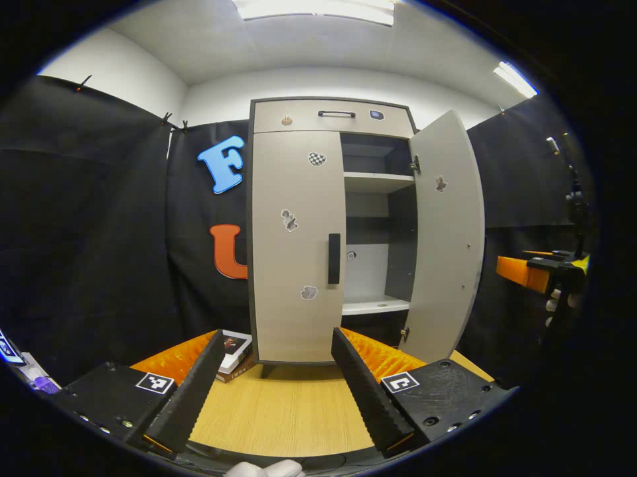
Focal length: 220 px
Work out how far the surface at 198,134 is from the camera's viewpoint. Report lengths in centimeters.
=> 93
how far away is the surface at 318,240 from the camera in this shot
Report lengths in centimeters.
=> 56
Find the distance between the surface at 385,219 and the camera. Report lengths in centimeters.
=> 86
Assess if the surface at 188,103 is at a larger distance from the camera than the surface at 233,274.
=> Yes.
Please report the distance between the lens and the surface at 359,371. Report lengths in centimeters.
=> 9
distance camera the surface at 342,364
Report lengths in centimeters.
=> 12
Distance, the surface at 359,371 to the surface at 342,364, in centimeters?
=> 4
